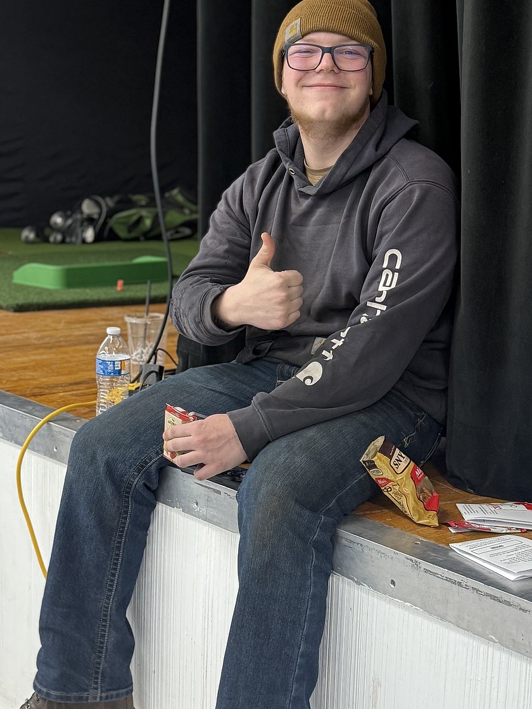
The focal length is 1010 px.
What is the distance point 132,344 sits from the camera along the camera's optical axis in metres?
2.28

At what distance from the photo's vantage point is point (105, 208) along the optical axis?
20.9 ft

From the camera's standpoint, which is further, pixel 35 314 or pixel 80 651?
pixel 35 314

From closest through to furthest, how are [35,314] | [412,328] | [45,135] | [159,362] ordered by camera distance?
[412,328]
[159,362]
[35,314]
[45,135]

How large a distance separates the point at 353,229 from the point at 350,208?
0.05 meters

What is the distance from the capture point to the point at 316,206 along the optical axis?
1.66 metres

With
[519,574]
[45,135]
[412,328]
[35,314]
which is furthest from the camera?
[45,135]

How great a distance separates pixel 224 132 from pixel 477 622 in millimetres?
1261

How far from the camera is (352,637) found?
130cm

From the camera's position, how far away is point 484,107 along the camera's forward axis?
1450 mm

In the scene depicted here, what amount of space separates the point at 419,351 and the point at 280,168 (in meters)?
0.42

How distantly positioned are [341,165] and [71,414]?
0.70 meters

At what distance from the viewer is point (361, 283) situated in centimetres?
157

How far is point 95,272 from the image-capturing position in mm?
4308

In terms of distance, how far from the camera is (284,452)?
1351mm

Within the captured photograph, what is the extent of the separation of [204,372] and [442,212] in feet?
1.60

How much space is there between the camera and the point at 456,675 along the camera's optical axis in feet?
3.88

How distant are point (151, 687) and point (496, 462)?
660 mm

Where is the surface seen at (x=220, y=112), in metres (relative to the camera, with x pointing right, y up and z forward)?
(-0.09, 0.50, 2.08)

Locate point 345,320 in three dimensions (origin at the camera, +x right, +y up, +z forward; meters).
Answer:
(0.13, 0.05, 1.62)

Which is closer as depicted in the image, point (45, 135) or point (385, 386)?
point (385, 386)

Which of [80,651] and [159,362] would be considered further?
[159,362]

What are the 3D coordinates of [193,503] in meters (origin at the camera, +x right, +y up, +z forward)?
(-0.11, -0.22, 1.50)
